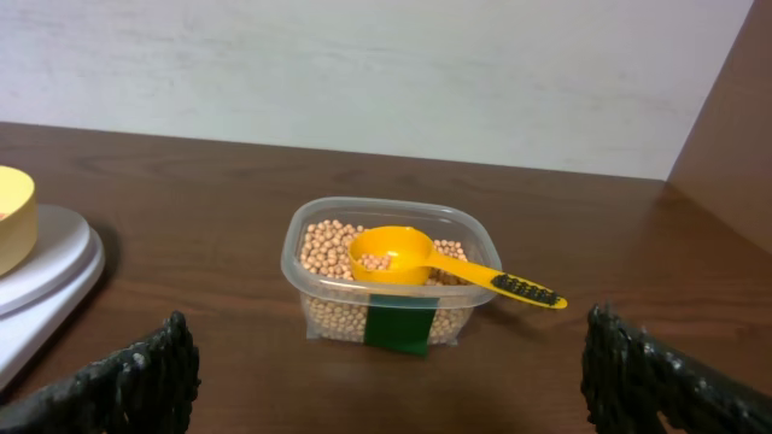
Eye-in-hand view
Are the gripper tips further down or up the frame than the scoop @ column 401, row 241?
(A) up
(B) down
B
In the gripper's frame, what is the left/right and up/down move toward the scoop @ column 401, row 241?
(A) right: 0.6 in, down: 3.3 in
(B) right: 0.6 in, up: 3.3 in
A
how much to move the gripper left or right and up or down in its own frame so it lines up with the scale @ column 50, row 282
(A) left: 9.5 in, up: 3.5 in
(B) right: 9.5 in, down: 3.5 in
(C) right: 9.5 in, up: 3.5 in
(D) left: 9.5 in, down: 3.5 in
D
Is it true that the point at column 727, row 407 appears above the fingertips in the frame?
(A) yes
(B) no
B
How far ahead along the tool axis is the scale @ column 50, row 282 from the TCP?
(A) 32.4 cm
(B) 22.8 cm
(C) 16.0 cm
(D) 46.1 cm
C
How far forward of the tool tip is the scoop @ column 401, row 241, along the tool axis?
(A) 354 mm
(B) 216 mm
B
